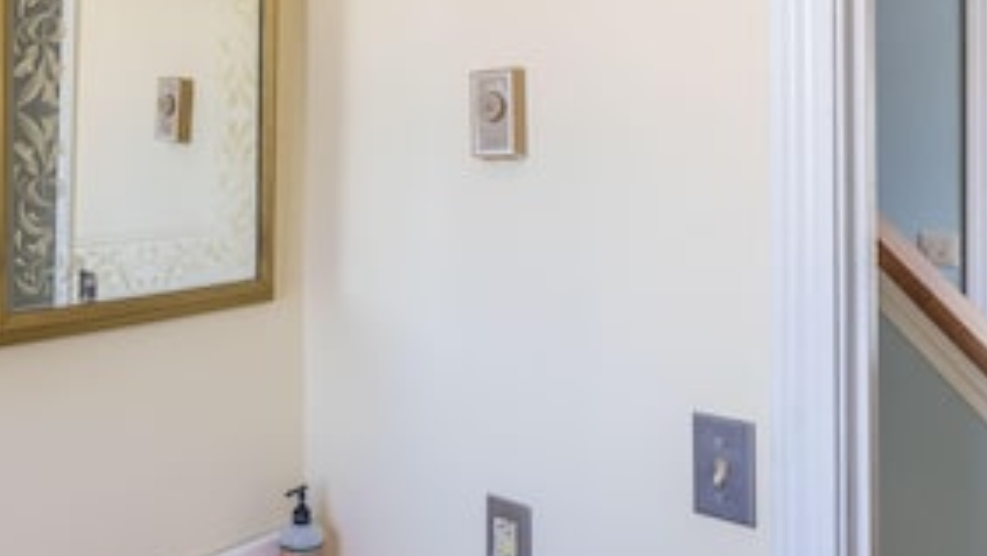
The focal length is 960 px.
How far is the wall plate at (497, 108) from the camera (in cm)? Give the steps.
Edge pixels: (498, 67), (497, 161)
True span ≈ 12.8 cm
Span in the image = √((498 - 497)² + (161 - 67)²) = 94 px
Depth = focal length × true span / span in the image = 960 × 12.8 / 94 = 130.7 cm
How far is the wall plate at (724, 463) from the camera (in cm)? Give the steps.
Edge pixels: (724, 416), (724, 522)
True span ≈ 12.4 cm
Span in the image = 522 - 416 = 106 px
Depth = focal length × true span / span in the image = 960 × 12.4 / 106 = 112.3 cm
